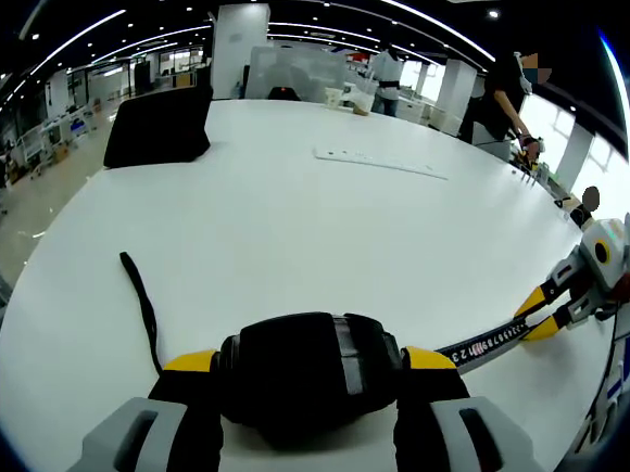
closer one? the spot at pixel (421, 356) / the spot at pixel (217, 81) the spot at pixel (421, 356)
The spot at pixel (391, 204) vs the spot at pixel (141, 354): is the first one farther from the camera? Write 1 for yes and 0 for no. 1
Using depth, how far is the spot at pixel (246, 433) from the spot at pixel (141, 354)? 103 millimeters
